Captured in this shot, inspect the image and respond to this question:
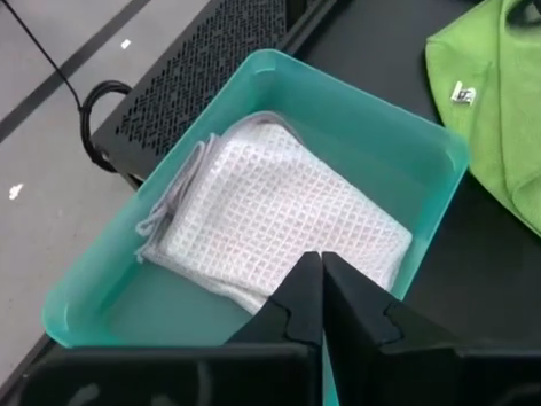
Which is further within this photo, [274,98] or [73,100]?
[73,100]

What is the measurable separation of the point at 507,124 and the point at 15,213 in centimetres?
141.8

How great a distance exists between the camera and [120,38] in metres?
1.552

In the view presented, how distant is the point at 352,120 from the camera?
0.310 metres

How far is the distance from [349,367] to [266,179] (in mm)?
217

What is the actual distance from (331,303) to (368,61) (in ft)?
1.151

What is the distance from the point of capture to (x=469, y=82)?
0.356 m

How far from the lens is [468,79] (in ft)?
1.173

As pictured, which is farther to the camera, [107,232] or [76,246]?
[76,246]

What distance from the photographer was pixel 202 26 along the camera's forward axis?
0.791m

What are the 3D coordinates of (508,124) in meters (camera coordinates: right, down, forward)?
(0.222, -0.073, 0.335)

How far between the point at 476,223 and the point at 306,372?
32.2 cm

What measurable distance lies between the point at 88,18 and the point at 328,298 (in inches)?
74.64

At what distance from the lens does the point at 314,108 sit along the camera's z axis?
324 mm

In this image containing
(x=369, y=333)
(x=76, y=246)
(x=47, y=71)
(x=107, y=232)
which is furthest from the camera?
(x=47, y=71)

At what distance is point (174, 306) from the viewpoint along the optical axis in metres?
0.284

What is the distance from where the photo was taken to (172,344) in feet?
0.894

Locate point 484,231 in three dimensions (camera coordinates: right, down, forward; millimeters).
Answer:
(181, 24, 304)

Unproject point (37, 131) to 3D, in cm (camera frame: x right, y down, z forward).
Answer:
(-85.2, -26.2, 138.7)

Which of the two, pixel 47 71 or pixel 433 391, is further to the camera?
pixel 47 71

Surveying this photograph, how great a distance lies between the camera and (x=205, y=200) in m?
0.274

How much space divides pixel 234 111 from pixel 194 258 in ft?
0.397

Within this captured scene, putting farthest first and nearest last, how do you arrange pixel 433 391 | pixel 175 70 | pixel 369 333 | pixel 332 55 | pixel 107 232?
pixel 175 70 → pixel 332 55 → pixel 107 232 → pixel 369 333 → pixel 433 391
